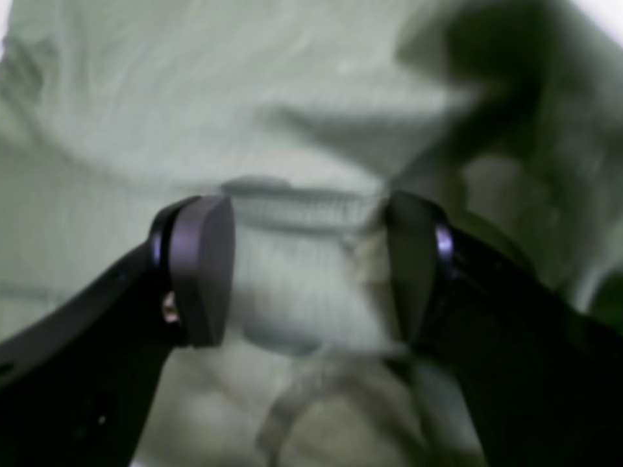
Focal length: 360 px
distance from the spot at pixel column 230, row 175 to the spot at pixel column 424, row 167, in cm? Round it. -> 6 cm.
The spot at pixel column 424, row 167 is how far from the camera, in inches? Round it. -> 4 in.
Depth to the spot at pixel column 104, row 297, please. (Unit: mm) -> 69 mm.
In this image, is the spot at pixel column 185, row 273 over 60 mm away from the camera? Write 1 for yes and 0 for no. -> 1
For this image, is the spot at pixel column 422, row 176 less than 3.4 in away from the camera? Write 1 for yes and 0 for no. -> 0
